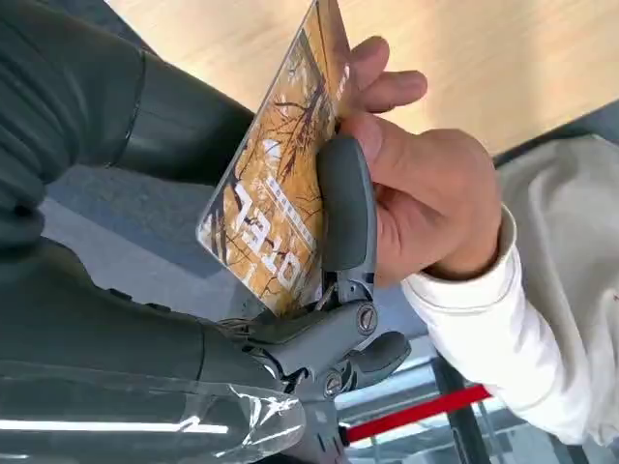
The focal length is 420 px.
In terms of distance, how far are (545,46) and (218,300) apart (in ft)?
7.016

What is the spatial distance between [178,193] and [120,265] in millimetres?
547

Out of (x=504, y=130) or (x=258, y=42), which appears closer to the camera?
(x=258, y=42)

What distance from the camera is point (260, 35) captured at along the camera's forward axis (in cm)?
37.9

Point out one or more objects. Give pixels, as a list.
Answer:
- orange patterned card (271, 207)

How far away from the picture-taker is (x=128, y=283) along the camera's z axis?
2.059 metres

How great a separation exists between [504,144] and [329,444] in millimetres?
878

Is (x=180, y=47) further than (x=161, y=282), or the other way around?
(x=161, y=282)

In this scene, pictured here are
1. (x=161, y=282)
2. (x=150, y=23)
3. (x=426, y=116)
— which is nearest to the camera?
(x=150, y=23)

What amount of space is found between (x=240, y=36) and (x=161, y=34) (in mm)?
66

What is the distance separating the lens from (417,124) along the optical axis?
497mm

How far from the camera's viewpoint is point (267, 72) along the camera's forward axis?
1.345ft

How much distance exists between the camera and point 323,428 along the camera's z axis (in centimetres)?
109.1

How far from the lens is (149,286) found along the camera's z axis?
6.937 ft

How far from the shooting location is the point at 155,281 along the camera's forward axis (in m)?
2.082

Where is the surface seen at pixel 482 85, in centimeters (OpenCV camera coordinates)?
(19.8, -16.8, 46.7)

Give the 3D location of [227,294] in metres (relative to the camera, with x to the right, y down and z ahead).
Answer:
(-0.442, 0.341, 2.316)

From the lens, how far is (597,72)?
47.7cm
